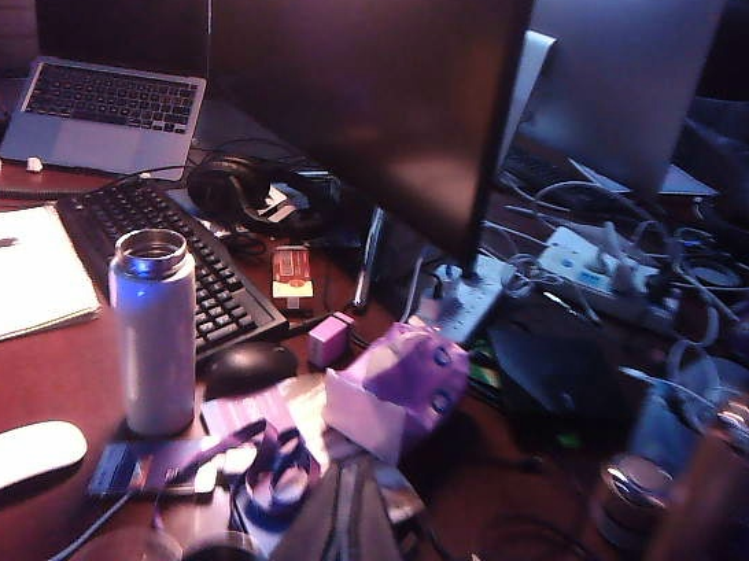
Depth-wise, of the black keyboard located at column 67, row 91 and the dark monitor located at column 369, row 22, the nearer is the dark monitor.
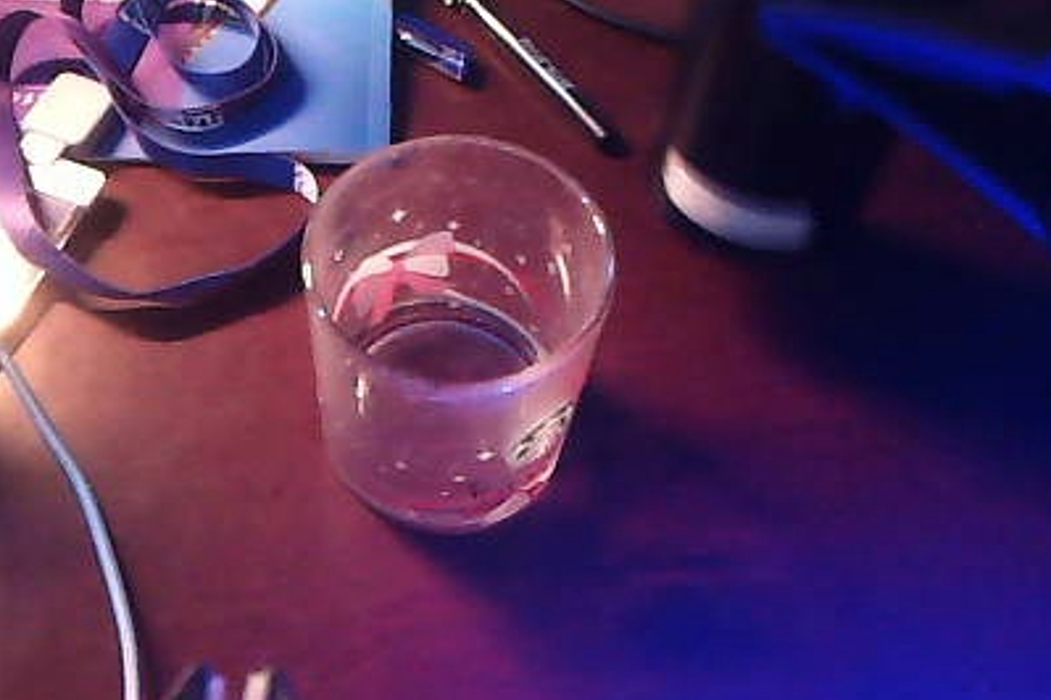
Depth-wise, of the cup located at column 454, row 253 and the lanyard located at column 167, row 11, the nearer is the cup.
